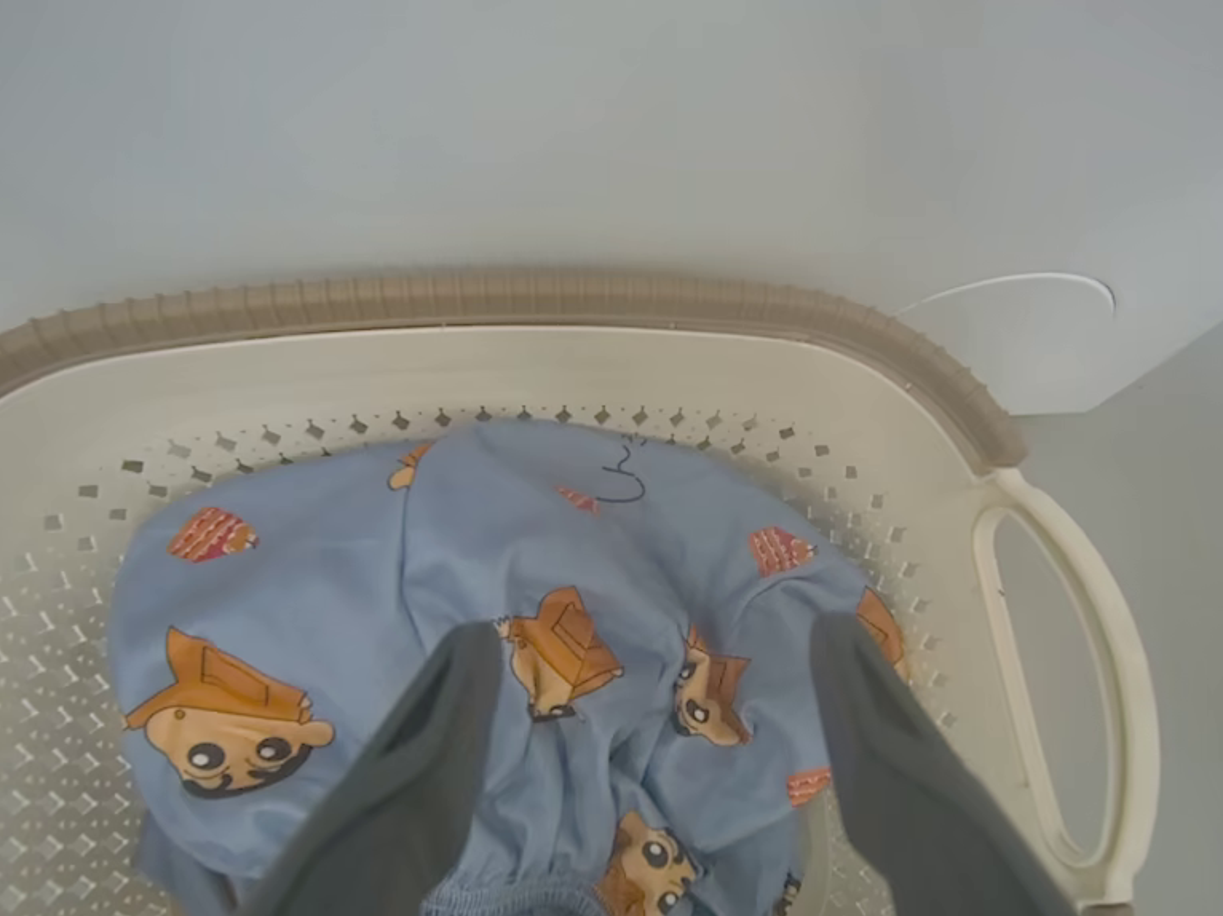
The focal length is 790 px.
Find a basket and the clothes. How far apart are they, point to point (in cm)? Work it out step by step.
Basket: at (422, 300), depth ~ 20.1 cm
Clothes: at (422, 584), depth ~ 19.9 cm
Offset across the image ~ 7.2 cm
Depth offset = 20.1 - 19.9 = 0.2 cm
Distance = sqrt(offset across the image**2 + depth offset**2) = sqrt(7.2**2 + 0.2**2) = 7.2 cm
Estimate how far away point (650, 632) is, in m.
0.229
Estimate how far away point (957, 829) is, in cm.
7.0
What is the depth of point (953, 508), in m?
0.220
